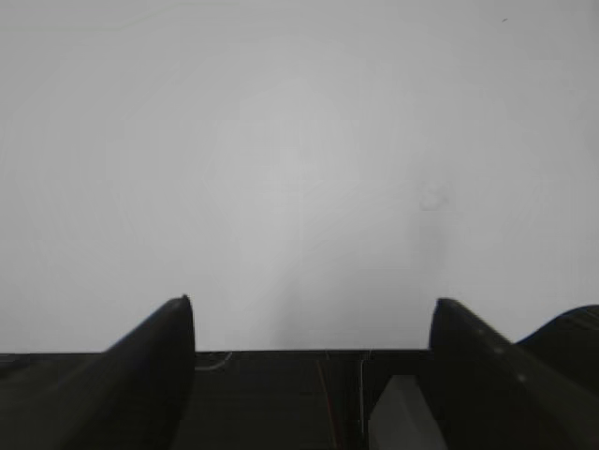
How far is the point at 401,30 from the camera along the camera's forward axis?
292 mm

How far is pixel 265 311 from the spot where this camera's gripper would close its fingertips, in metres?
0.165

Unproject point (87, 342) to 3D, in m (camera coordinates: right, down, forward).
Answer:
(-0.131, 0.080, 0.283)

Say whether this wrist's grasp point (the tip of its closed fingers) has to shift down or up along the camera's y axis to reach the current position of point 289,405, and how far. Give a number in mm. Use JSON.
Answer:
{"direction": "down", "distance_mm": 336}

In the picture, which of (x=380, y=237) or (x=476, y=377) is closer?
(x=476, y=377)

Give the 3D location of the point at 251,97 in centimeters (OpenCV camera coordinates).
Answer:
(-3.3, -7.3, 29.3)

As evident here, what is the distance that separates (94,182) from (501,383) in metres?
0.272

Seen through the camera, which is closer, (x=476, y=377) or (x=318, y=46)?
(x=476, y=377)

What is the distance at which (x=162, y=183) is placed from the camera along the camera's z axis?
29.1 cm

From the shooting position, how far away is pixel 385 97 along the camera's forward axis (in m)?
0.290

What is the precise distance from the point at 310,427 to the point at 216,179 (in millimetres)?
735

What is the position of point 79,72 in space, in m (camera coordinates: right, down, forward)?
(-0.143, -0.089, 0.298)

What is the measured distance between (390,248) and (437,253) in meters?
0.028

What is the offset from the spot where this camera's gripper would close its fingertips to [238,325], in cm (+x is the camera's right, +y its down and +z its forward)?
(-4.1, 3.7, 16.0)

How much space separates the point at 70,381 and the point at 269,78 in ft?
0.800

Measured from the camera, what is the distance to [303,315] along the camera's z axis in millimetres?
279

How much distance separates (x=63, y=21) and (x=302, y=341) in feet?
0.838

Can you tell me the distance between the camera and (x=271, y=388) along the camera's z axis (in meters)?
0.872

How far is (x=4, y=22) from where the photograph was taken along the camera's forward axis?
30.1cm

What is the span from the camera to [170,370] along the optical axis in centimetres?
10.1

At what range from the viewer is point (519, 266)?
0.276m

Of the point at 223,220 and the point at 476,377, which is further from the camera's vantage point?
the point at 223,220

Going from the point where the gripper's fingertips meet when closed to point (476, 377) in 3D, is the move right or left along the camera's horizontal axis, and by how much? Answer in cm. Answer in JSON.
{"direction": "right", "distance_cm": 3.2}

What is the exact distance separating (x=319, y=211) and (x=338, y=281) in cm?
4.5

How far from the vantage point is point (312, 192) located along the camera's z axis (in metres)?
0.287
